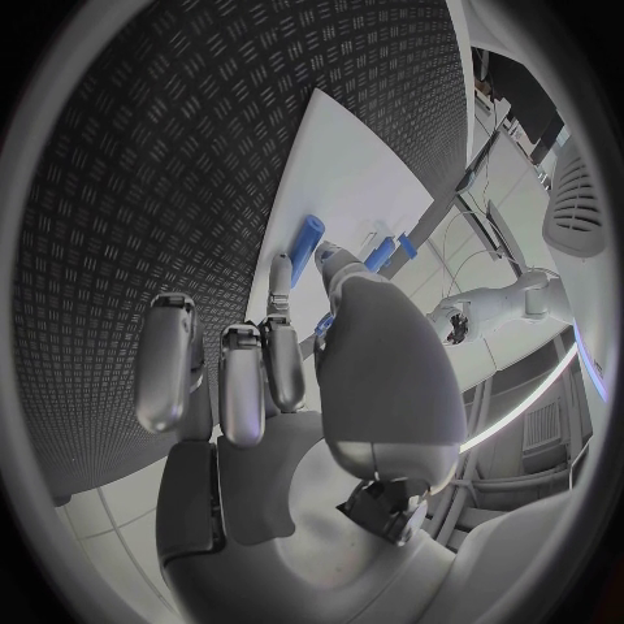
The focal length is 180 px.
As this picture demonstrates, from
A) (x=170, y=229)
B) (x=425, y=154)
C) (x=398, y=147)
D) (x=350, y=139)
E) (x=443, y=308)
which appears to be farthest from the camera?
(x=443, y=308)

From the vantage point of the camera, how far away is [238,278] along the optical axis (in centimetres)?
12.1

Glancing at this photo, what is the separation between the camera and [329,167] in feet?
0.302

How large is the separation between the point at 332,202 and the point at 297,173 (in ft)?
0.140

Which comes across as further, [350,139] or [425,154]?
[425,154]

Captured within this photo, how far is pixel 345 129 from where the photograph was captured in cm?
7.6

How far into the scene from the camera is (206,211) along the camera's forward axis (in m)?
0.069

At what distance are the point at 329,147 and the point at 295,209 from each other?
0.037m

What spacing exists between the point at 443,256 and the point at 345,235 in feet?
5.037

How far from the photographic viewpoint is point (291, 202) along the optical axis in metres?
0.096

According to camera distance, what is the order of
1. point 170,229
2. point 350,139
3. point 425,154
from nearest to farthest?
point 170,229 → point 350,139 → point 425,154

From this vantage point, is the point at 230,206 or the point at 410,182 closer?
the point at 230,206

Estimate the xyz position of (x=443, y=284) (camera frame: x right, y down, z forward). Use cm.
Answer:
(120.6, -17.9, 127.4)

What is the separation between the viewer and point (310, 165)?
0.276ft

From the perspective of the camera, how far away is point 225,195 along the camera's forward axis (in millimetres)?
70

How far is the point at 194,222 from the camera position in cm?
6.8

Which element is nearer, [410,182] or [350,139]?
[350,139]

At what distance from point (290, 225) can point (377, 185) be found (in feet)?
0.296

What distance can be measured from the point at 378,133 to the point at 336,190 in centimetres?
4.6

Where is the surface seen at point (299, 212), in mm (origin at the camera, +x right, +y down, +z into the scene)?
(-5, -50, 107)

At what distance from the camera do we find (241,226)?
9.0 centimetres

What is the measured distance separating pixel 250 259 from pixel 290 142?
0.066 meters

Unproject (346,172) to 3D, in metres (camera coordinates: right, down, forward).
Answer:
(0.026, -0.074, 0.103)
